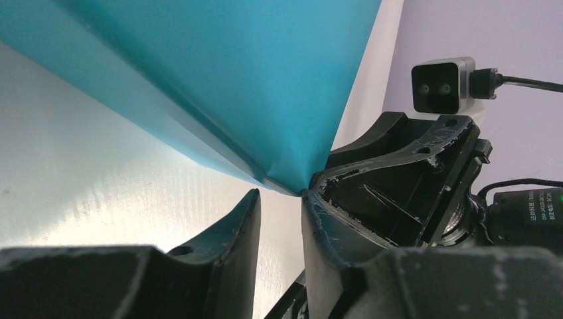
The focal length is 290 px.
1. Give me the range from the camera to point (278, 119).
115 millimeters
2. Give me the range from the camera to point (373, 226).
179 millimeters
3. Give me the range from the camera to point (525, 216).
207 millimeters
4. Give me the range from the camera to point (290, 144).
126 millimeters
5. Give me the range from the camera to point (490, 245).
226 millimeters
6. Give me the range from the camera to point (328, 259).
61 millimeters
7. Estimate the distance between the camera and point (291, 127).
123 millimeters
